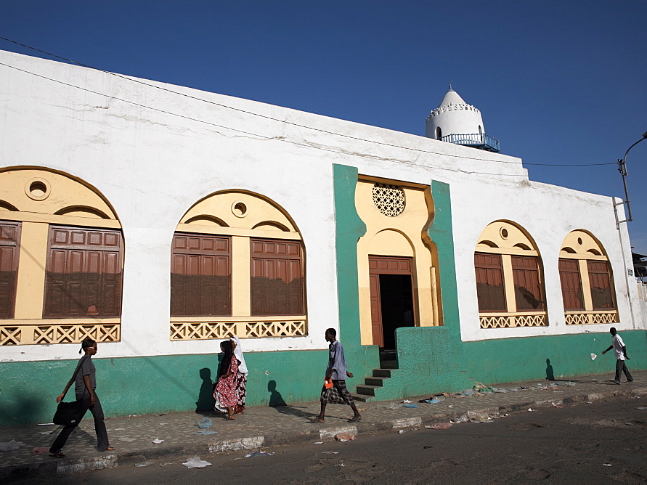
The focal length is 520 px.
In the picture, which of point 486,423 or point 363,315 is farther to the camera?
point 363,315

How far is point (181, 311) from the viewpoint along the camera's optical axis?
9478mm

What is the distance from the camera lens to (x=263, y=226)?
10.6m

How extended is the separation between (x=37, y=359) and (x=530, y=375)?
11146 mm

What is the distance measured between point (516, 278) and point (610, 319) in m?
3.91

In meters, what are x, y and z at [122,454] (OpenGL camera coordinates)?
(-2.37, -2.50, -6.17)

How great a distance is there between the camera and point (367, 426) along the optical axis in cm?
787

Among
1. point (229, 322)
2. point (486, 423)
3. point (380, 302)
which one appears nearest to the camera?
point (486, 423)

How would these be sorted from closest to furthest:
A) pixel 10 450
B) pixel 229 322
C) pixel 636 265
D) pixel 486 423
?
1. pixel 10 450
2. pixel 486 423
3. pixel 229 322
4. pixel 636 265

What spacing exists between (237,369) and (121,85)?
5478mm

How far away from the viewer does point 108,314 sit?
8.83 meters

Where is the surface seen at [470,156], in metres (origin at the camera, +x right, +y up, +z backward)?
(3.88, 2.27, -13.78)

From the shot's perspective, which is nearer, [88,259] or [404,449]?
[404,449]

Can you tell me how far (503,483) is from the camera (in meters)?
4.81

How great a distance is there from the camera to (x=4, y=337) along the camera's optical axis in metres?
8.04

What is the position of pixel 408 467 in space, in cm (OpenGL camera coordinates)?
(89, -236, -547)

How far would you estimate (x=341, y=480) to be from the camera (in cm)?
513

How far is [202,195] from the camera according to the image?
9.82 m

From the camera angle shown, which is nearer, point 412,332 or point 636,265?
point 412,332

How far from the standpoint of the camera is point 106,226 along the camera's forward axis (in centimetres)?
896

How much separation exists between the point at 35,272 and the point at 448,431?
689 centimetres

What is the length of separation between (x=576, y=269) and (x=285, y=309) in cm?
959

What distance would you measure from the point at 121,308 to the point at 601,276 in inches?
544
